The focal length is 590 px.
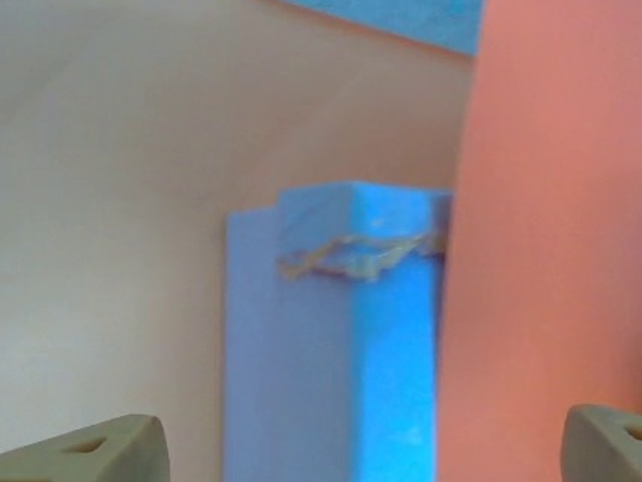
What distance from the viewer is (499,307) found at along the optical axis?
0.13 m

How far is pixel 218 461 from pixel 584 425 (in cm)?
11.2

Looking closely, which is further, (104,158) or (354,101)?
(354,101)

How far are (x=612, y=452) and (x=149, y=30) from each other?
0.15 m

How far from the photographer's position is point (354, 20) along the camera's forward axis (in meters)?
0.19

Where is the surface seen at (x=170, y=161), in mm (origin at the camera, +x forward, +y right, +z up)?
(162, -41, 22)

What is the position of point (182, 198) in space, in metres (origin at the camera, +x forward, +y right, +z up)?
(0.164, -0.038, 0.012)

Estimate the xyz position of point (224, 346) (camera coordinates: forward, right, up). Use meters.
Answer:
(0.168, -0.027, -0.030)

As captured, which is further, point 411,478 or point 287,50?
point 287,50

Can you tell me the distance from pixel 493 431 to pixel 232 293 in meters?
0.08

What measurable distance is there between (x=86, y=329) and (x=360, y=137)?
0.10 m

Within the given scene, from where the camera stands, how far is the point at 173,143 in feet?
0.53

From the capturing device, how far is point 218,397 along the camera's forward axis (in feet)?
0.55

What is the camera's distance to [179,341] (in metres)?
0.16

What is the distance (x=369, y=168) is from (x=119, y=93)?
3.22 inches

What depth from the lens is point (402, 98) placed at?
0.669 ft

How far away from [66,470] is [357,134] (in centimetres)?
14.2

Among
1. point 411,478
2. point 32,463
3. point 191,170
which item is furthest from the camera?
point 191,170

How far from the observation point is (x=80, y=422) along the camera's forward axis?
0.15 meters

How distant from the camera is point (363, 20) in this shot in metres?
0.20

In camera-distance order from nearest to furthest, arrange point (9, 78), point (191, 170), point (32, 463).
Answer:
point (32, 463), point (9, 78), point (191, 170)

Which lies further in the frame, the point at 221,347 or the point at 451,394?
the point at 221,347

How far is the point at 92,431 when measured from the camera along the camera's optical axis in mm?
88
